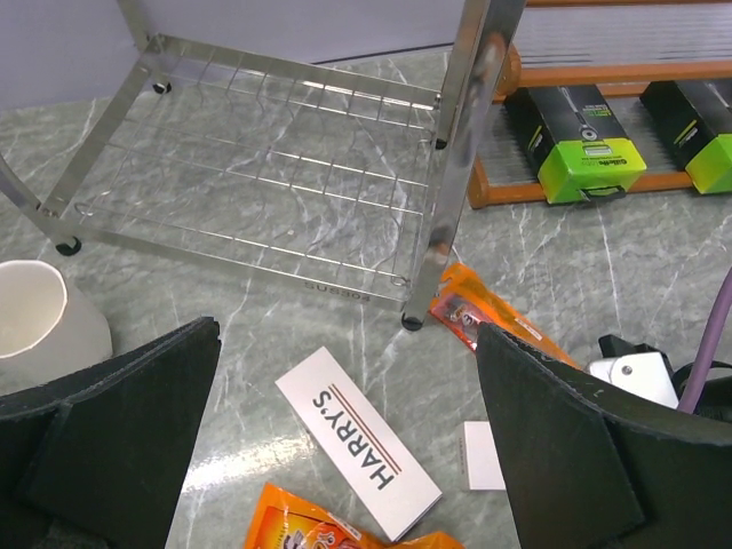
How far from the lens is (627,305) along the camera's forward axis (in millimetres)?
506

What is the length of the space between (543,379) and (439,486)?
35.5 cm

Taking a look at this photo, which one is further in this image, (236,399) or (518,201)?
(518,201)

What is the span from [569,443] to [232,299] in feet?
1.418

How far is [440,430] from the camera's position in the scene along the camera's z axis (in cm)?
42.8

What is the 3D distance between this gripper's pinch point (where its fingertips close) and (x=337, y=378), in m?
0.273

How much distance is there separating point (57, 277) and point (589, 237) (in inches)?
21.97

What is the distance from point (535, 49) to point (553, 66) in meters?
0.029

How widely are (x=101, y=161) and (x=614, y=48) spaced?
60.6 centimetres

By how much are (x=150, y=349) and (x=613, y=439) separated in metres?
0.101

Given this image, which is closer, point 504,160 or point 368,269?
point 368,269

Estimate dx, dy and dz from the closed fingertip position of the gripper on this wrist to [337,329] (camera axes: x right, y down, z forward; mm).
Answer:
(-22, 37, 319)

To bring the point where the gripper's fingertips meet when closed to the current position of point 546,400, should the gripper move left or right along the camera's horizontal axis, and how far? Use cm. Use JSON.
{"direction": "right", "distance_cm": 4.3}

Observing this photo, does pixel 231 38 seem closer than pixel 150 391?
No

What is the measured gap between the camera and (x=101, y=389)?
8.5 cm

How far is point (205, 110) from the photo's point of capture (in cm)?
59.9

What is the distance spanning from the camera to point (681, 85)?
0.583 m

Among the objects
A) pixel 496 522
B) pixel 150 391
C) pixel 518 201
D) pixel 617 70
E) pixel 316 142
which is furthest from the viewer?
pixel 316 142

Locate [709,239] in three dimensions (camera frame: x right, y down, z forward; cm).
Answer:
(43.6, -4.8, 56.0)

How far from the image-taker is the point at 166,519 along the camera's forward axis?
0.368 feet

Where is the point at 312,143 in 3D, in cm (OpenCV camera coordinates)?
(-6.8, -17.5, 58.6)

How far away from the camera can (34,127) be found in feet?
1.854

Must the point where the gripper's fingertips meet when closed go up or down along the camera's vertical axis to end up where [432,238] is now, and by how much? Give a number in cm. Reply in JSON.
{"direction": "up", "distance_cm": 4.8}

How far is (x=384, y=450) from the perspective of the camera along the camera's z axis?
1.261ft

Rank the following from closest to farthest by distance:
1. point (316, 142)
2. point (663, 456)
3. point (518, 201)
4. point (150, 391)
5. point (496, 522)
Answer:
point (663, 456), point (150, 391), point (496, 522), point (518, 201), point (316, 142)

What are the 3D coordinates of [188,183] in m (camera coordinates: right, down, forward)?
(-0.214, -0.114, 0.542)

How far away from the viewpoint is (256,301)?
476mm
